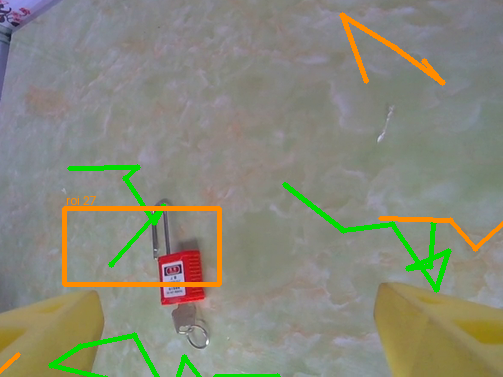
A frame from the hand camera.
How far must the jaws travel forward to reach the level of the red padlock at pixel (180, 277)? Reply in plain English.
6.5in more.
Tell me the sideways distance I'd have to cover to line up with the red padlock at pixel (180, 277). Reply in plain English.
1.9in to the left or so.
